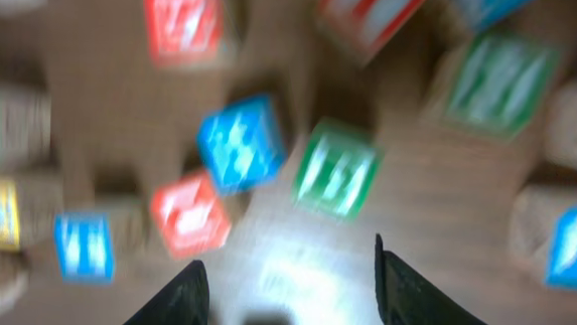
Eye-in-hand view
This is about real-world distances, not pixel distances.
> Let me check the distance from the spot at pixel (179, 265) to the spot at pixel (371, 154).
Just about 12.8 cm.
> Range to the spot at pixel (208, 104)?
About 16.7 cm from the camera.
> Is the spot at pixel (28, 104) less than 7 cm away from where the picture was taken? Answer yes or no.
No
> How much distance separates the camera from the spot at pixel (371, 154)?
Looks like 12.8 cm.
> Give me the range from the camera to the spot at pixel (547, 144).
Close to 14.7 cm.
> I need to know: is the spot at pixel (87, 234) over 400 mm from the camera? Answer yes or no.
No
